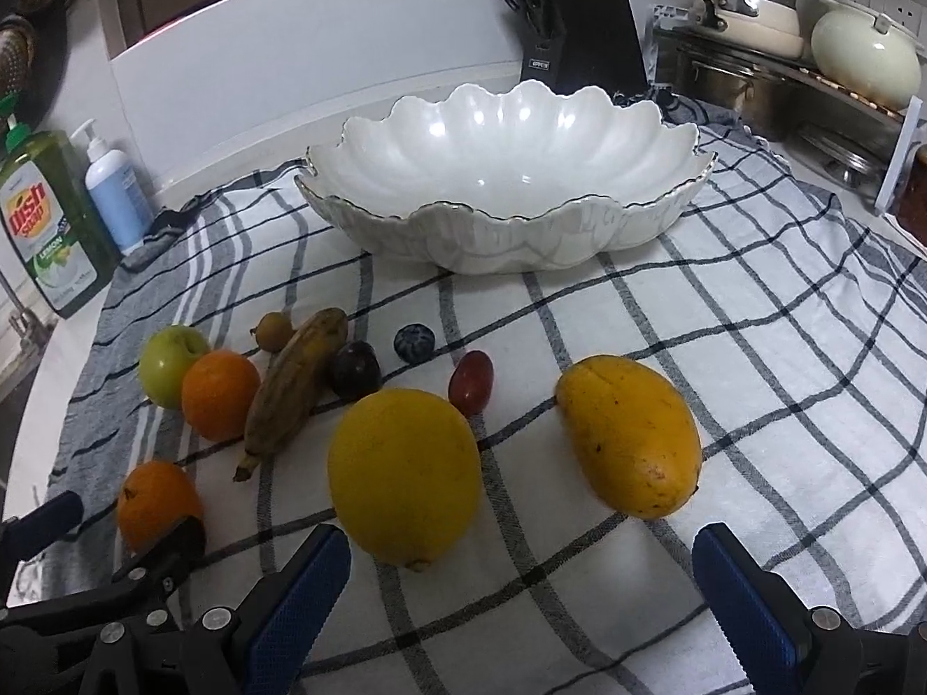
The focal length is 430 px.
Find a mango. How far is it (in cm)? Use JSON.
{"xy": [632, 428], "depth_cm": 14.9}
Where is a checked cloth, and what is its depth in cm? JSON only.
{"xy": [557, 674], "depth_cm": 13.2}
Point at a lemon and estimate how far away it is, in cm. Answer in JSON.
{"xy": [402, 456], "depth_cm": 12.7}
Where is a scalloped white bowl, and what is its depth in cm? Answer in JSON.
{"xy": [476, 182], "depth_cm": 32.2}
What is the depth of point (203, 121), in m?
0.325
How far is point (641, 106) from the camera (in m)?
0.295
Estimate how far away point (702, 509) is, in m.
0.164
